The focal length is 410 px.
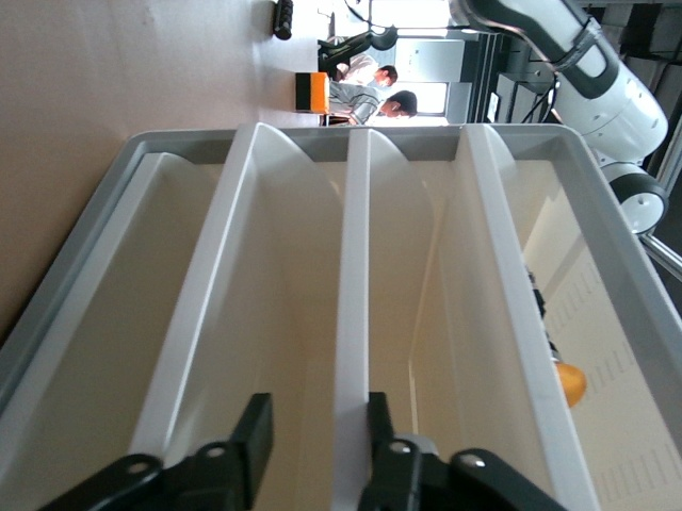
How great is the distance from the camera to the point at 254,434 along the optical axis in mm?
133

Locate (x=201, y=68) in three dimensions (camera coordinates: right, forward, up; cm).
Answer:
(-13.3, 38.4, 18.0)

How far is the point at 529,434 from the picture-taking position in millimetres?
140

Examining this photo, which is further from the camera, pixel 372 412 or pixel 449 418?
pixel 449 418

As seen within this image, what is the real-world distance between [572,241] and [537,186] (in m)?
0.049

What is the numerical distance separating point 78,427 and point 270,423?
3.68 inches

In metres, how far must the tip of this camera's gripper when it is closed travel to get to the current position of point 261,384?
0.105

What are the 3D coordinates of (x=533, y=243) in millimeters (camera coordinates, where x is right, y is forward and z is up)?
(133, 290, 12)

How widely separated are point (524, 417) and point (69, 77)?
0.265 m

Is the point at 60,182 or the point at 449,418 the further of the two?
the point at 449,418

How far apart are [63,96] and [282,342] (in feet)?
0.680

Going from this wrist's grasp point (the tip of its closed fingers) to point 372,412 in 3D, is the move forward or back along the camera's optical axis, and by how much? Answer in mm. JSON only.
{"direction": "back", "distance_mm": 23}

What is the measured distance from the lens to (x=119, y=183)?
0.241 m

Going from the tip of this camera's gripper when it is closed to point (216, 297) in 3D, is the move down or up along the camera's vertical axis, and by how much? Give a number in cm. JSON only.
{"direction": "up", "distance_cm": 4.6}

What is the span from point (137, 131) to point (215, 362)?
0.186 meters

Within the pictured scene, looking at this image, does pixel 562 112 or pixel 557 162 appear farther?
pixel 562 112

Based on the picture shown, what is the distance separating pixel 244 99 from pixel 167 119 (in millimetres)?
222

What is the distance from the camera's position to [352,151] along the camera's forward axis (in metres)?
0.235

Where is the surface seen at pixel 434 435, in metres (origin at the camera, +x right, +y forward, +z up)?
(0.067, 0.306, -0.131)

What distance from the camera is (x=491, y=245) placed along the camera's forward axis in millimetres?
186

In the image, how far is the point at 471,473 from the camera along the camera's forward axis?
4.04 inches

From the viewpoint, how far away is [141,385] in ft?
0.760

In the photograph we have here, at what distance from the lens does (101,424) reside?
19.7 cm

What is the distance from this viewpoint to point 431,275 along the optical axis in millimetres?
322

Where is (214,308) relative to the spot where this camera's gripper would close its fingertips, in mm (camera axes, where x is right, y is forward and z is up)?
(-46, 16, 41)

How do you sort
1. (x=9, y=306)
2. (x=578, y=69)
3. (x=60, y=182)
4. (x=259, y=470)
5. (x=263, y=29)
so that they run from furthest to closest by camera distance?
(x=263, y=29) → (x=578, y=69) → (x=60, y=182) → (x=9, y=306) → (x=259, y=470)

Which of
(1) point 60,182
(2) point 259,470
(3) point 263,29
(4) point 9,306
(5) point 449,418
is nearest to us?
(2) point 259,470
